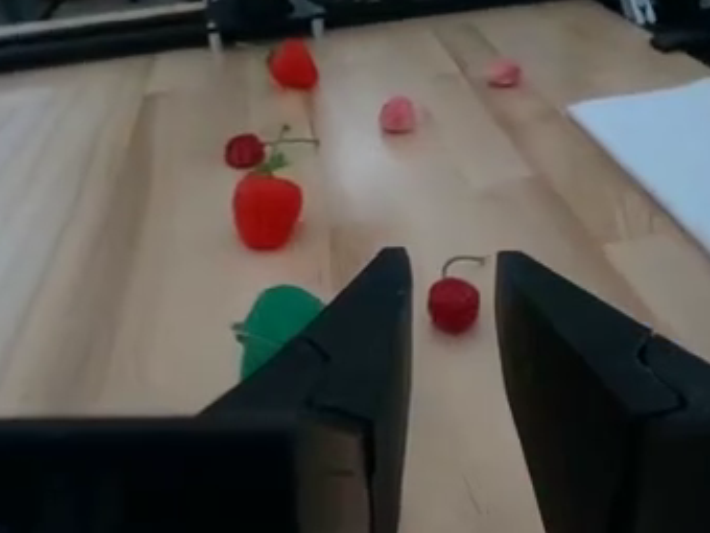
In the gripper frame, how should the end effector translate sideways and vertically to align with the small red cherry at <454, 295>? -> right: 1.9 cm, down: 10.7 cm
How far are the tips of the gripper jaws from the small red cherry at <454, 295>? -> 21.0 cm
